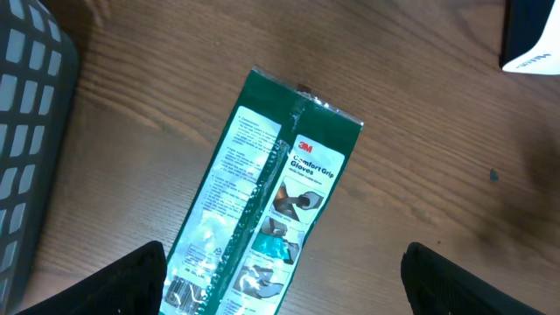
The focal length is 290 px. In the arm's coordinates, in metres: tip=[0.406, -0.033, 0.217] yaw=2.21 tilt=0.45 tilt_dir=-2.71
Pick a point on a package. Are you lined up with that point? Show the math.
Package: at (284, 148)
Spot straight below the gripper: (261, 185)
Error right in the image ~ 0.025 m
Error up in the image ~ 0.040 m
Image right, in the arm's axes = (cos(yaw), sin(yaw)) = (cos(2.21), sin(2.21)) = (-0.597, 0.803)
Image up, in the arm's axes = (-sin(yaw), cos(yaw)) = (-0.803, -0.597)
Move = error right * image right + error up * image up = 0.025 * (-0.597, 0.803) + 0.040 * (-0.803, -0.597) = (-0.047, -0.004) m
Goal = tip + move = (0.406, -0.033) + (-0.047, -0.004) = (0.359, -0.037) m
Distance to move = sqrt((-0.047)**2 + (-0.004)**2) = 0.047 m
Lined up (within 0.02 m)? 0.047 >= 0.02, so no
